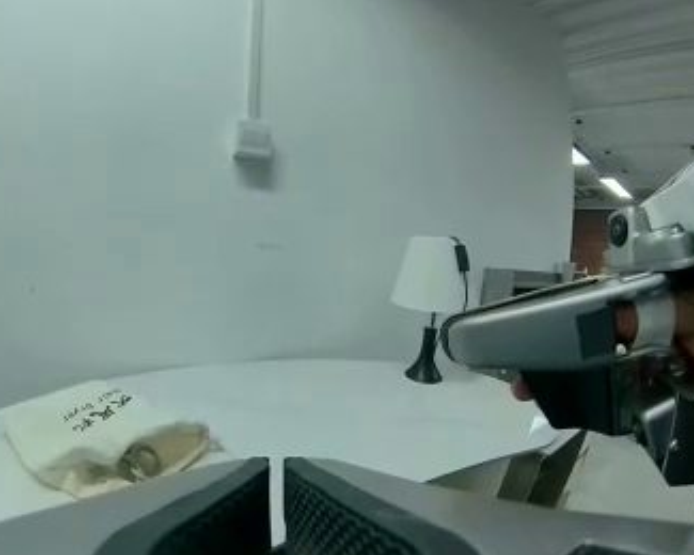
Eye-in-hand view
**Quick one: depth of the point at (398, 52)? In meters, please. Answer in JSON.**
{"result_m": 0.995}

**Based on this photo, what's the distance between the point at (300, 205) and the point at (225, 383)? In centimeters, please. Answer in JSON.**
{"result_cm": 49.8}

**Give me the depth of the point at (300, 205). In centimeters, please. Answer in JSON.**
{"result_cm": 85.5}

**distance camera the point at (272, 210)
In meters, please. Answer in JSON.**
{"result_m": 0.813}

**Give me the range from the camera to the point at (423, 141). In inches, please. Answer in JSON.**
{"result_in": 42.7}

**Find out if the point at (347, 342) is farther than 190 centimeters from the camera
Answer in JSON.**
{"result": false}

